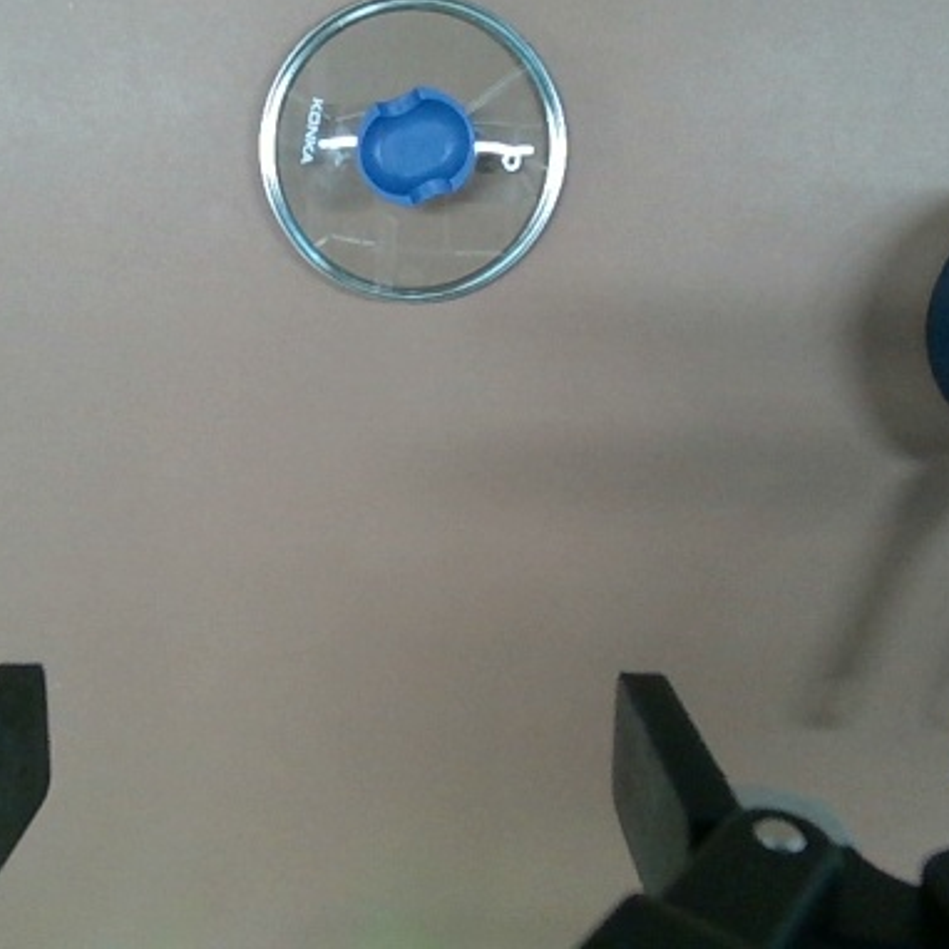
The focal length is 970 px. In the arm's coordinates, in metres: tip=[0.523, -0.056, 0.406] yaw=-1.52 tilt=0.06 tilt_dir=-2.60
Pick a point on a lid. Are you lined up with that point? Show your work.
Lid: pixel (416, 130)
Where the gripper would land: (355, 369)
Error right in the picture ≈ 0.035 m
Error up in the picture ≈ 0.133 m
Picture right, in the arm's axes = (cos(yaw), sin(yaw)) = (cos(-1.52), sin(-1.52)) = (0.051, -0.999)
Picture up, in the arm's axes = (-sin(yaw), cos(yaw)) = (0.999, 0.051)
Move = error right × picture right + error up × picture up = 0.035 × (0.051, -0.999) + 0.133 × (0.999, 0.051) = (0.135, -0.028) m
New position = tip + move = (0.523, -0.056) + (0.135, -0.028) = (0.658, -0.084) m
Length of the move = √(0.135² + (-0.028)²) = 0.138 m
Lined up (within 0.02 m)? 0.138 ≥ 0.02, so no
